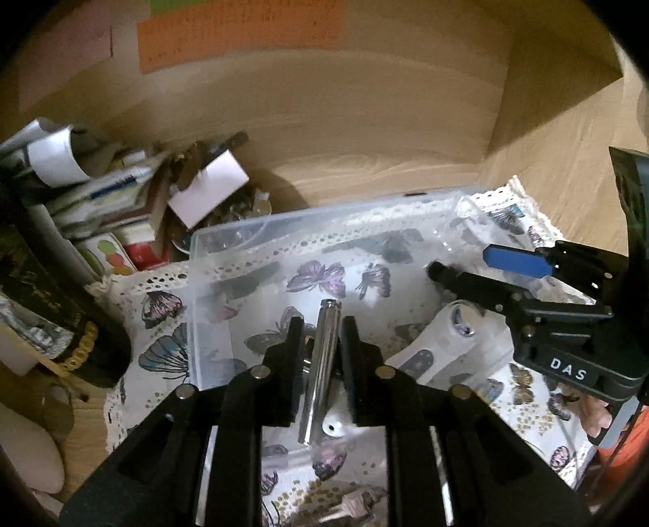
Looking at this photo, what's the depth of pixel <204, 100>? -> 188 mm
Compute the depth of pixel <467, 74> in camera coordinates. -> 243 mm
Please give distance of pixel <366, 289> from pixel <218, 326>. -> 136 mm
